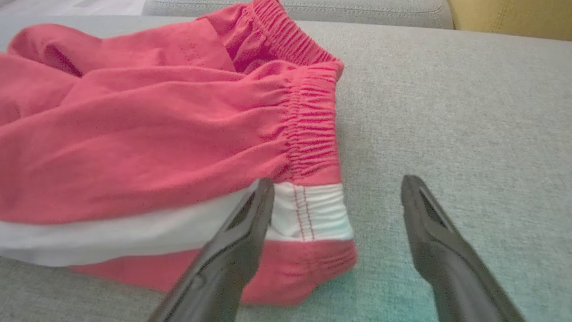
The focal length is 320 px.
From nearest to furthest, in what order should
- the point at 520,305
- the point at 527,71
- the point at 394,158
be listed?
1. the point at 520,305
2. the point at 394,158
3. the point at 527,71

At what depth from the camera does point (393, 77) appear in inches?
8.85

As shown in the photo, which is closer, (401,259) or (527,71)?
(401,259)

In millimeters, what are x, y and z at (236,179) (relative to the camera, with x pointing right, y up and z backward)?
(-16, -6, -109)

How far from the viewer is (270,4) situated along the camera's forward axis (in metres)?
0.185

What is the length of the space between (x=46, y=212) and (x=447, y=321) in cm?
12.6

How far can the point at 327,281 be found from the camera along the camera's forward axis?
0.125 m

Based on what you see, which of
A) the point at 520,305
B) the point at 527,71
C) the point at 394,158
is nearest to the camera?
the point at 520,305

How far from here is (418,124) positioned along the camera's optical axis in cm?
18.3

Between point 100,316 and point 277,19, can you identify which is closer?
point 100,316

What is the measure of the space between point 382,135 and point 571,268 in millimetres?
108

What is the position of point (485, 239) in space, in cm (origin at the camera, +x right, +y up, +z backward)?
(8.7, -3.4, -12.8)

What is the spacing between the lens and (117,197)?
0.355 ft

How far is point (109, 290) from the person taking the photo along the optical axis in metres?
0.134

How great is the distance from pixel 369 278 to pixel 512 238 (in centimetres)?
6.8

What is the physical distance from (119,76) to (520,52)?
12.28 inches

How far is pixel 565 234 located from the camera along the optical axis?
12.5cm

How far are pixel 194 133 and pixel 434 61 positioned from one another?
21.5 cm

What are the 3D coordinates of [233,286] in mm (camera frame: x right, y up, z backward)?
(-12, -30, -78)

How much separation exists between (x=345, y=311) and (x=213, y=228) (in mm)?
57

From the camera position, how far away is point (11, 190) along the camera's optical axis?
0.383 ft

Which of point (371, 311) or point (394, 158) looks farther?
point (394, 158)

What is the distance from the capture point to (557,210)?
0.133 meters
